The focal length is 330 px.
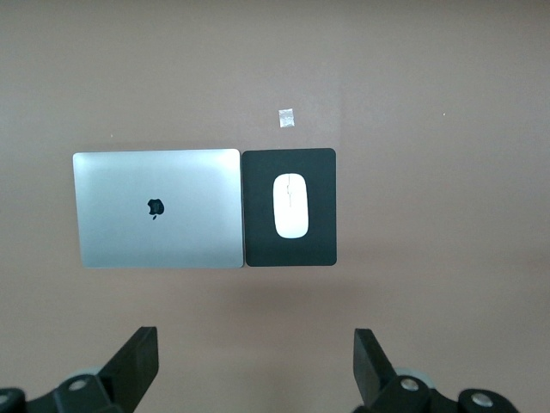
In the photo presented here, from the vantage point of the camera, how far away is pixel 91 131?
1.948 feet

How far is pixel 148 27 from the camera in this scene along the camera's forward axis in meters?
0.567

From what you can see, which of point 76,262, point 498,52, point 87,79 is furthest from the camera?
point 76,262

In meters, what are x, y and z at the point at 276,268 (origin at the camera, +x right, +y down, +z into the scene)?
(-0.003, 0.106, 0.603)

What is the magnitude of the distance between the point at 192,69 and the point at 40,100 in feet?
0.932

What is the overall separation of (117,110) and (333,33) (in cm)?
39.7

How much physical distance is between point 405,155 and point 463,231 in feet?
0.554

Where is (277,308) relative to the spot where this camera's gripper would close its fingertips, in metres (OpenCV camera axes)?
(0.009, 0.118, 0.447)

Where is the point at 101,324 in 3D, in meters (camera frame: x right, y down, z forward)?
(-0.338, 0.220, 0.635)

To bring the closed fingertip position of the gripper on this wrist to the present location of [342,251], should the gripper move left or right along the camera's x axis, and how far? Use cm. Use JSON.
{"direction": "right", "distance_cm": 12.5}

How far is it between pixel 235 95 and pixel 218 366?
19.67 inches

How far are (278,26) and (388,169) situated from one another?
0.304 m

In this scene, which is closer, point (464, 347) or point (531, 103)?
point (531, 103)

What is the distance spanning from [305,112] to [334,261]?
0.868 feet

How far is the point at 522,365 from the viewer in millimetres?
596

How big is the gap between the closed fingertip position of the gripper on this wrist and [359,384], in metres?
0.053

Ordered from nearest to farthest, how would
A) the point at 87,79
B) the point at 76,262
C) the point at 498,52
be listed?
1. the point at 498,52
2. the point at 87,79
3. the point at 76,262

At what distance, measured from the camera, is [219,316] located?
0.619m

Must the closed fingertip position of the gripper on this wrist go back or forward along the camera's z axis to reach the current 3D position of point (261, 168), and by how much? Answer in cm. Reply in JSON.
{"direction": "forward", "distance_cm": 41.8}

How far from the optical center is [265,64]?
0.563m

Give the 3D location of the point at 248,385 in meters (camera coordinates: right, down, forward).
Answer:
(-0.055, 0.333, 0.632)

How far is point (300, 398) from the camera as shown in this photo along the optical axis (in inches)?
24.77

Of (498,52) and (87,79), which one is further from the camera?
(87,79)

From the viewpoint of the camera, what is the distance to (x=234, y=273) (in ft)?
1.994

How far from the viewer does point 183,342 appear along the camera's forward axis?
629 millimetres

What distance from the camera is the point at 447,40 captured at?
0.542 metres

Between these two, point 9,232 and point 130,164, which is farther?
point 9,232
